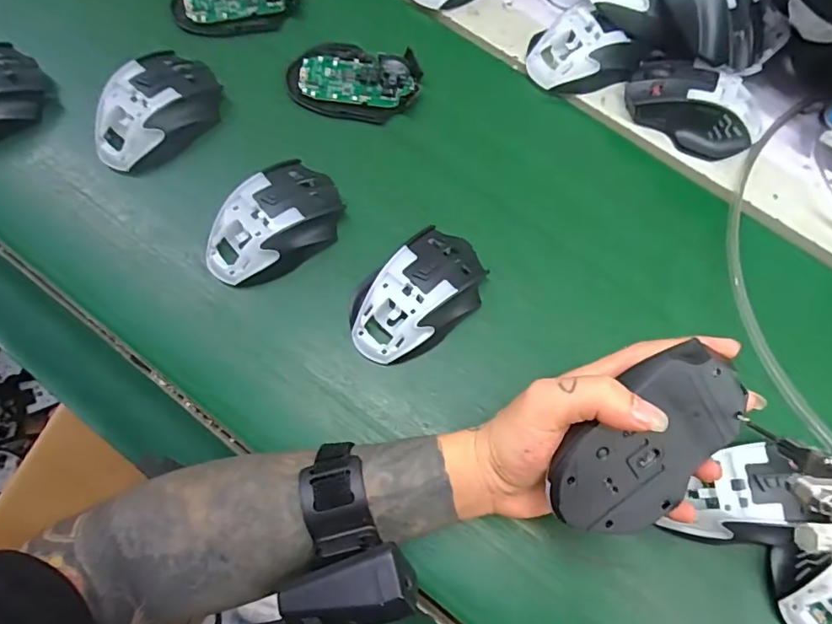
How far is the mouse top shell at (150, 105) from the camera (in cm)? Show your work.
Edges: (95, 112), (221, 112)
Real span ≈ 10.5 cm
Span in the image = 221 - 95 = 126 px
Focal length ≈ 510 px
Depth = focal length × real span / span in the image = 510 × 10.5 / 126 = 42.5 cm
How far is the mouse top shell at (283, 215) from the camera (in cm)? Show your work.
Edges: (206, 266), (334, 182)
Real span ≈ 11.9 cm
Span in the image = √((334 - 206)² + (266 - 182)²) = 153 px
Depth = focal length × real span / span in the image = 510 × 11.9 / 153 = 39.7 cm
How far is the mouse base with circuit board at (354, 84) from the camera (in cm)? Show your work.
Edges: (286, 78), (421, 87)
Real span ≈ 11.8 cm
Span in the image = √((421 - 286)² + (87 - 78)²) = 135 px
Depth = focal length × real span / span in the image = 510 × 11.8 / 135 = 44.6 cm
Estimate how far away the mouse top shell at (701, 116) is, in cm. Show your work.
Edges: (624, 88), (762, 129)
Real span ≈ 12.0 cm
Span in the image = √((762 - 624)² + (129 - 88)²) = 144 px
Depth = focal length × real span / span in the image = 510 × 12.0 / 144 = 42.5 cm
